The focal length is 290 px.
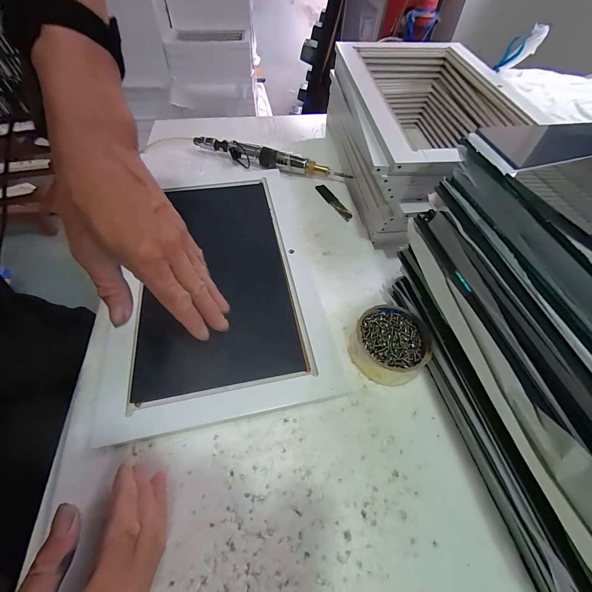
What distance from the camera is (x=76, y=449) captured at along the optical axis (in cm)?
28.8

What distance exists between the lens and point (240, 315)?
414mm

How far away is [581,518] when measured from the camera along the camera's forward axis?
0.175m

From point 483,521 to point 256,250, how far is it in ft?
1.444

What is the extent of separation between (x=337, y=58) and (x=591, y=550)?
0.728 metres

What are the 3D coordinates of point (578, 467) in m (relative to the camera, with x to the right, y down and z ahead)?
(0.171, 0.104, 0.175)

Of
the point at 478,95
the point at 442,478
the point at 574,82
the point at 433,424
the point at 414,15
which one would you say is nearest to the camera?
the point at 442,478

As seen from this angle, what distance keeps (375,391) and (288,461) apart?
118mm

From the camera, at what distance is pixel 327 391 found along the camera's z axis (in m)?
0.308

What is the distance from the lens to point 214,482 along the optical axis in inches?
10.58

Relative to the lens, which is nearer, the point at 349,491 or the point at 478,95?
the point at 349,491

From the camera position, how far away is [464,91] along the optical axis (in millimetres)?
533

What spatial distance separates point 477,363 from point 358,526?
0.175m

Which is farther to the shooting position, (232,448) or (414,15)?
(414,15)

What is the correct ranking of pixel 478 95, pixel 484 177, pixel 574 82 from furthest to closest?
pixel 574 82 → pixel 478 95 → pixel 484 177

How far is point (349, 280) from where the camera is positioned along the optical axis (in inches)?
16.46

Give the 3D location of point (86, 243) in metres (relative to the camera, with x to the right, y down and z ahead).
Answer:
(-0.157, -0.039, 0.217)

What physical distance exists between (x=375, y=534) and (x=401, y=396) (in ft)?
0.418

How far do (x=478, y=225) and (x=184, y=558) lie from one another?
374 mm

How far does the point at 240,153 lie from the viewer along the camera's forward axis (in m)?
0.556

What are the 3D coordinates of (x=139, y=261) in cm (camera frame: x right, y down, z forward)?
(-12.2, -2.7, 22.6)

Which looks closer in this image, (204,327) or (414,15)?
(204,327)

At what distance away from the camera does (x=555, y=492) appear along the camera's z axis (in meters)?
0.188
